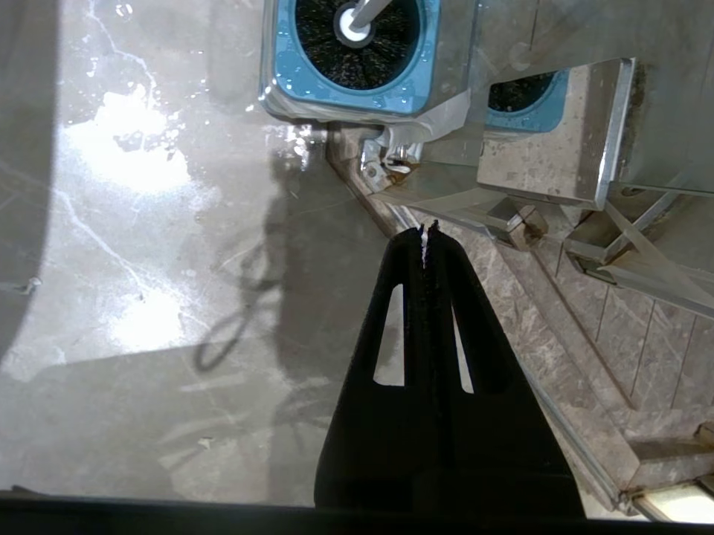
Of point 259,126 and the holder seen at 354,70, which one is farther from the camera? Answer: point 259,126
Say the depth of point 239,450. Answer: 0.526 meters
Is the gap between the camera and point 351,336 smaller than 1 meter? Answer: yes
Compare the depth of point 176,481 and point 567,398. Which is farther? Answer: point 567,398
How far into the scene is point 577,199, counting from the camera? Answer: 0.208 meters
